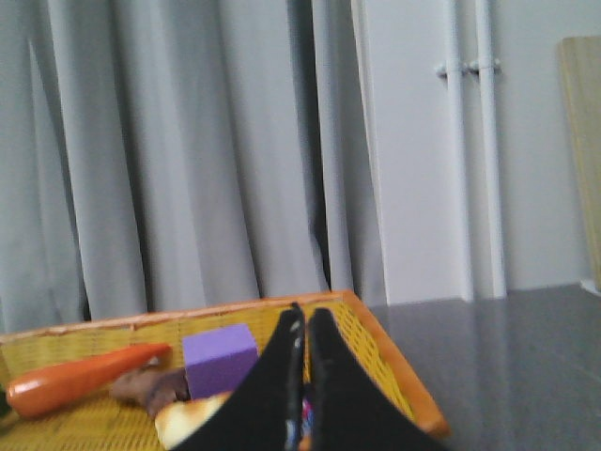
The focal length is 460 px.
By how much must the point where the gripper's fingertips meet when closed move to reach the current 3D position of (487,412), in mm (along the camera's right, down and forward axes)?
(147, 127, 255)

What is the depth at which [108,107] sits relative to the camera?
2.101ft

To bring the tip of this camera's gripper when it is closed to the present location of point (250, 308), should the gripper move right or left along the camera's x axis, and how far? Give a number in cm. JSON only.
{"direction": "left", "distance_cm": 5.9}

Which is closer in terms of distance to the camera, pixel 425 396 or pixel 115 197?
pixel 425 396

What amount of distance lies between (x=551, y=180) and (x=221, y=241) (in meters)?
0.486

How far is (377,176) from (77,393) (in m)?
0.461

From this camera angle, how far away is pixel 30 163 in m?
0.629

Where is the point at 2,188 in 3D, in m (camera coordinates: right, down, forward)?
(-0.403, -0.036, 0.619)

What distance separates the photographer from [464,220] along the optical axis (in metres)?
0.673

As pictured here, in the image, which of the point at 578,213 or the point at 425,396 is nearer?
the point at 425,396

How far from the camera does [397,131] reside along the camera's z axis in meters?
0.666

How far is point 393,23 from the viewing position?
0.648 metres

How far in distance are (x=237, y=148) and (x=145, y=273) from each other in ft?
0.751

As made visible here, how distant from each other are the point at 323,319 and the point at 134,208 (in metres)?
0.632

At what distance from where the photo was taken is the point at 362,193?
69.2 cm

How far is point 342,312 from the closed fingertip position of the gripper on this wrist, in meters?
0.369

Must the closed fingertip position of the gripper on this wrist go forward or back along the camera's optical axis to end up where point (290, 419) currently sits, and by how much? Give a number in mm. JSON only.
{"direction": "back", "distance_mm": 48}

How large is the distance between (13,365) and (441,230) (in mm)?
563

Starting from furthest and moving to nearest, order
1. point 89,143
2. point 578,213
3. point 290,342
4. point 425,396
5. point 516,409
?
point 578,213 > point 89,143 > point 516,409 > point 425,396 > point 290,342

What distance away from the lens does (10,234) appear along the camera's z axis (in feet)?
2.033

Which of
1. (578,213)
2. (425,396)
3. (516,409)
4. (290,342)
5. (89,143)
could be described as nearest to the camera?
(290,342)

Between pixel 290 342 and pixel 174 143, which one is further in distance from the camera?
pixel 174 143

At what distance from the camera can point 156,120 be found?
25.58 inches

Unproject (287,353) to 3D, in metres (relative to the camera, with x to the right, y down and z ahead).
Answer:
(-0.003, 0.027, 0.089)

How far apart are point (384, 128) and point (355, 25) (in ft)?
0.489

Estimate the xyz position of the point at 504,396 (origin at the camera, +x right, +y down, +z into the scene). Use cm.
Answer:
(17.1, 15.4, 39.6)

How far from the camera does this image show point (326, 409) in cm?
7.2
